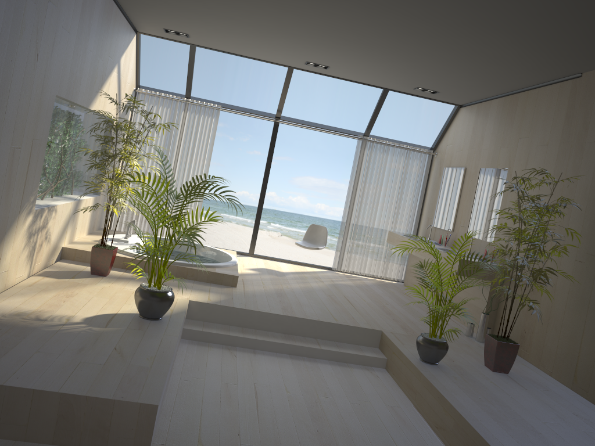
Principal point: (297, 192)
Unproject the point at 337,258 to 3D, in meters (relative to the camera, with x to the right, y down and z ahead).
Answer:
(0.60, 1.00, 7.75)

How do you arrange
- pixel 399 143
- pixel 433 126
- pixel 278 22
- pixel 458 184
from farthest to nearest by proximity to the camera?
1. pixel 433 126
2. pixel 399 143
3. pixel 458 184
4. pixel 278 22

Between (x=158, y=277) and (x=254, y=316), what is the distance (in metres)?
1.16

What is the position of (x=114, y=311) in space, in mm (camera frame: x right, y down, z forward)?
(-1391, 910, 3916)

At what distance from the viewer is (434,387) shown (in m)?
3.65

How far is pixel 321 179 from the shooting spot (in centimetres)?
1804

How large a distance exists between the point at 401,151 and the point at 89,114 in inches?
176

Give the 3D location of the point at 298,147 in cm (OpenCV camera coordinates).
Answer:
(5, -157, 1801)

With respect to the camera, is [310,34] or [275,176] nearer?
[310,34]

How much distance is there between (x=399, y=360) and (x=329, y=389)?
77 centimetres

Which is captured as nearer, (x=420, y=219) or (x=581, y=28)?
(x=581, y=28)

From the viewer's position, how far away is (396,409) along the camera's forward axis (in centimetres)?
378

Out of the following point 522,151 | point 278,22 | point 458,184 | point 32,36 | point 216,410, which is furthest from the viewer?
point 458,184

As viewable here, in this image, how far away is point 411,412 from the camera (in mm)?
3786

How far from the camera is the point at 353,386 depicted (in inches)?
160

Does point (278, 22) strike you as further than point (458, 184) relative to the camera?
No

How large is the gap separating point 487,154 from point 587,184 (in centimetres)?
190

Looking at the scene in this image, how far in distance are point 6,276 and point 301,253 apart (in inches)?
568

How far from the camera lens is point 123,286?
467 cm

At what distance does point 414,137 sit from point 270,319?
14014 millimetres

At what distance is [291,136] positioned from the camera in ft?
59.0

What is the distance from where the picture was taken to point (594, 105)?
458 centimetres

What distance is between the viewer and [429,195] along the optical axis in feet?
25.7
